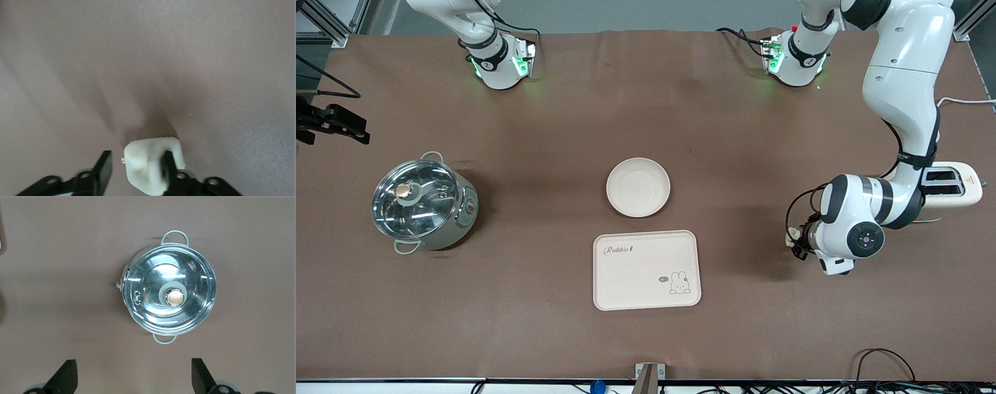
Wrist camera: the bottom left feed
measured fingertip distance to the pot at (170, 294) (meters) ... 0.30
